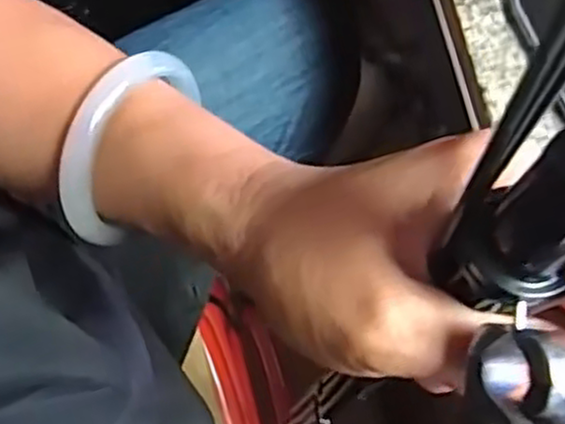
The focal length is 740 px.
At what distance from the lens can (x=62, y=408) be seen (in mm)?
257

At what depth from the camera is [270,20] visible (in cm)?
48.8

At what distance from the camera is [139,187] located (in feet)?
0.732

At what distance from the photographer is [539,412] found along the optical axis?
140 mm

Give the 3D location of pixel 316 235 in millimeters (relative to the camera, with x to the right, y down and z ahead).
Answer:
(9, 6, 183)

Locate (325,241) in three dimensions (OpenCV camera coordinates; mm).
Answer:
(10, 7, 180)

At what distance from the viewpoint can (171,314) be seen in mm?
491

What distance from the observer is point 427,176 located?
0.177 metres

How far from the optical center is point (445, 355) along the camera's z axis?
0.164m

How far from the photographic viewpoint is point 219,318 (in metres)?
0.678

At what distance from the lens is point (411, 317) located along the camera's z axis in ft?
0.541
